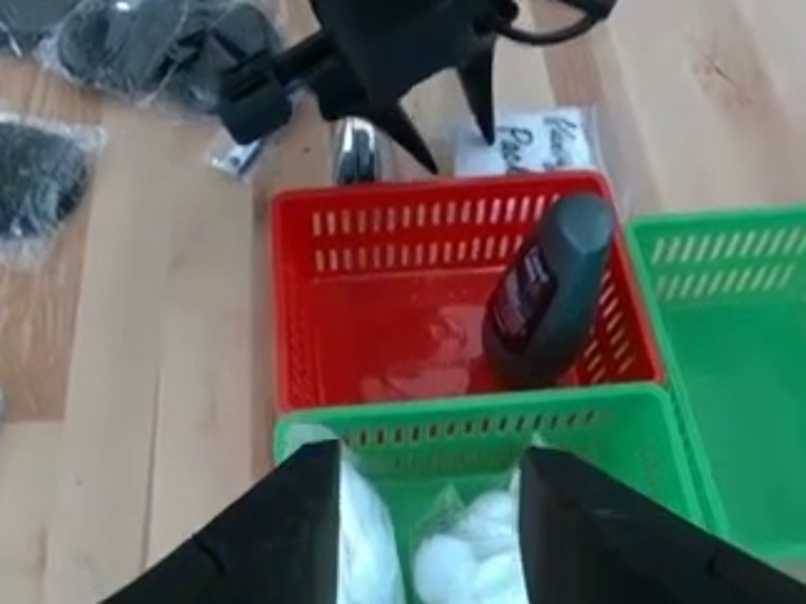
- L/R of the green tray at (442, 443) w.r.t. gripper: right
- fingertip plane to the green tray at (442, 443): 19.8 centimeters
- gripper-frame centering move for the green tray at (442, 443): right 2.5 centimeters, down 10.2 centimeters
